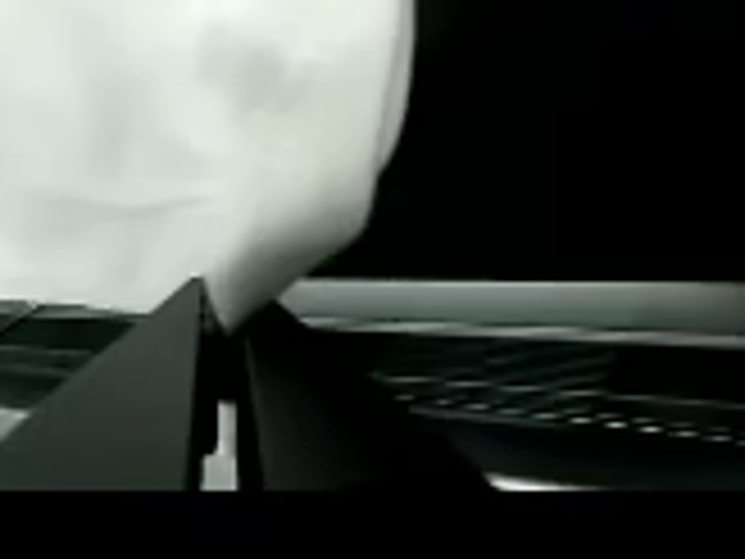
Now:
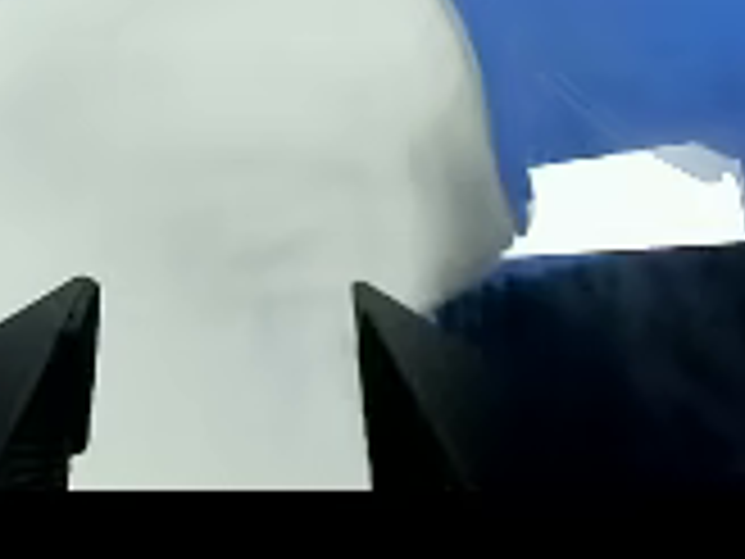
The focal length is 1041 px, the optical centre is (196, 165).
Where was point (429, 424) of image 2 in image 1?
on the gripper
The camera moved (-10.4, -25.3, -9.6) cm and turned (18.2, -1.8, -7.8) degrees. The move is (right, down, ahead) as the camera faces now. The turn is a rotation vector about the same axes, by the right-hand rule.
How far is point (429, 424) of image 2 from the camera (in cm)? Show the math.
Same point in image 1: it moves with the camera, so can't triangulate
Estimated depth ≈ 13.7 cm
